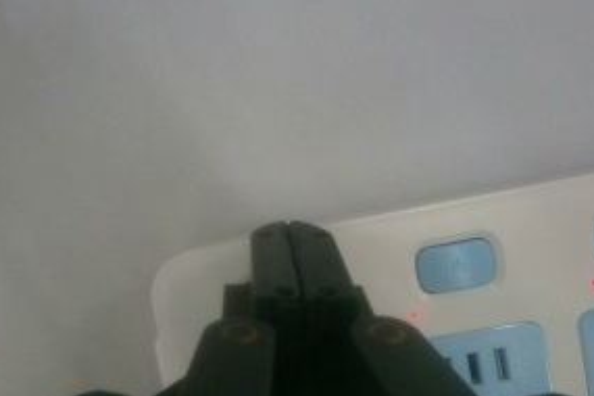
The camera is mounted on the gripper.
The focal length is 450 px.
Operator: What's the overall length of the switch seen at (455, 265), in inches?
Robot: 0.7 in
Operator: Measure the width of the switch seen at (455, 265) from the image. Report lengths in inches.
Robot: 0.4 in
Operator: What is the depth value of the switch seen at (455, 265), in inches?
Robot: 4.2 in
Operator: How far is the white power strip seen at (555, 282) from the switch seen at (455, 265), in inches?
Robot: 0.9 in
